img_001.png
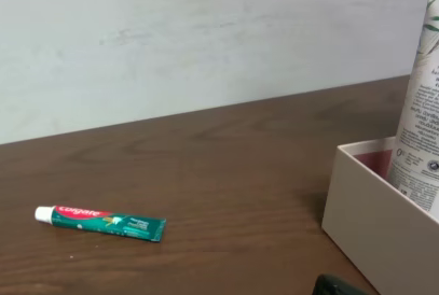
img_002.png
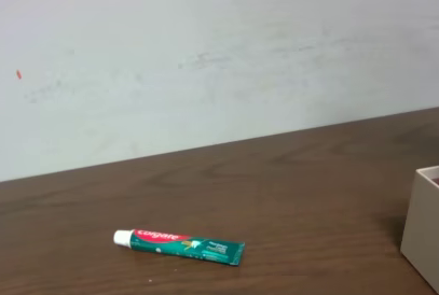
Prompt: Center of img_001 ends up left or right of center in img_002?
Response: right

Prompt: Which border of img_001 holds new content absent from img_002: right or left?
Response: right

